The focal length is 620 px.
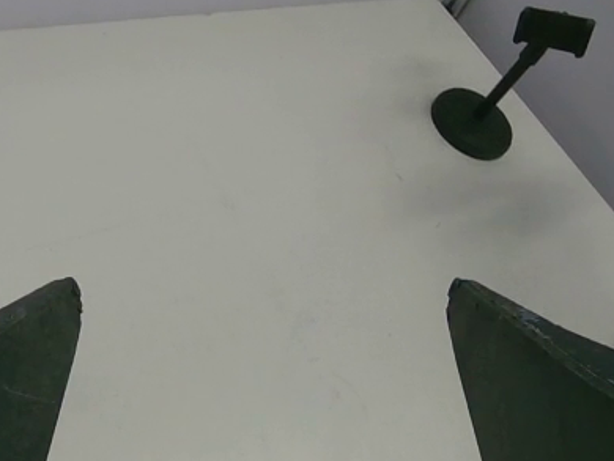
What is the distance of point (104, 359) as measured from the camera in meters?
0.470

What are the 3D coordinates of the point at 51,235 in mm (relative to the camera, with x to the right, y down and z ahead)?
(-216, 4, 507)

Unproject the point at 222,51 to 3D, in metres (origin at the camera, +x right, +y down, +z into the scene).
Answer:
(-0.098, -0.208, 0.708)

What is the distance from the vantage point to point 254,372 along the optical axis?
20.14 inches

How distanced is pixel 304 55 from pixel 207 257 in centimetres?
32.7

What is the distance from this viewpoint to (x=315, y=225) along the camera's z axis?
620mm

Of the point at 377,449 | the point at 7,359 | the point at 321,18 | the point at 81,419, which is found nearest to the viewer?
the point at 7,359

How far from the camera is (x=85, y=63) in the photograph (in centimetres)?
62.1

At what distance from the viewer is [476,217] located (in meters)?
0.713

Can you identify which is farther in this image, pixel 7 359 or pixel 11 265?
pixel 11 265

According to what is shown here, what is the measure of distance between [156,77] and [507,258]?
1.412 feet

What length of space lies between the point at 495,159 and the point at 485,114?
6.0 cm

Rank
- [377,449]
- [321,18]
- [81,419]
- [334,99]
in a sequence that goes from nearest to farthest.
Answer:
[81,419] → [377,449] → [334,99] → [321,18]

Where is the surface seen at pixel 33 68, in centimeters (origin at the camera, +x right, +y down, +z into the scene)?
(-27.2, -16.1, 59.4)

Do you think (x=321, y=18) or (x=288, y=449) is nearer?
(x=288, y=449)

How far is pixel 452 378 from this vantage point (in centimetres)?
58.2

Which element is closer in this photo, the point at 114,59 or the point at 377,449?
the point at 377,449

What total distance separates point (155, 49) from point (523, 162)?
47.6 cm

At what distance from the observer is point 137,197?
1.834 ft

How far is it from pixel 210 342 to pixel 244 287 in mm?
64

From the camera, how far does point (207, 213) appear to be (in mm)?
578

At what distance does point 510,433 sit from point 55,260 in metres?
0.454

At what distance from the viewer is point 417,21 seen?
89.4 cm
